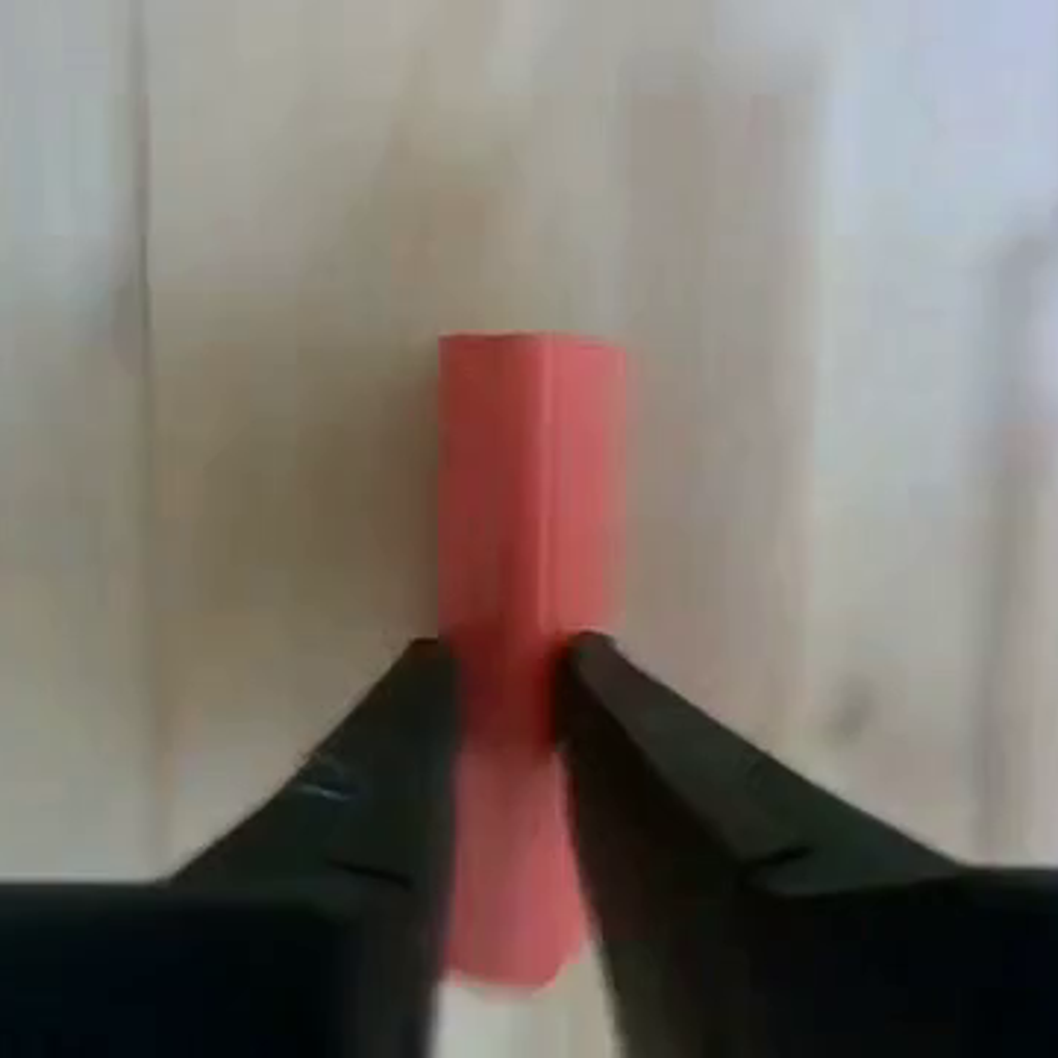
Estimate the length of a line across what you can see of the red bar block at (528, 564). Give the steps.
Actual size ≈ 7.3 cm
Endpoints: (522, 986), (532, 336)
Size in pixels = √((532 - 522)² + (986 - 336)²) = 650 px
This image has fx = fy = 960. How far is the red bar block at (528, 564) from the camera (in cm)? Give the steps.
Distance from the camera = focal length × actual size / size in pixels = 960 × 7.3 / 650 = 10.8 cm
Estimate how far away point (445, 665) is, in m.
0.097
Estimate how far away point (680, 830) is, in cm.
6.8
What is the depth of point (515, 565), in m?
0.106
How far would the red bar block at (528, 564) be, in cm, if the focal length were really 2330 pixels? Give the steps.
Distance from the camera = focal length × actual size / size in pixels = 2330 × 7.3 / 650 = 26.2 cm
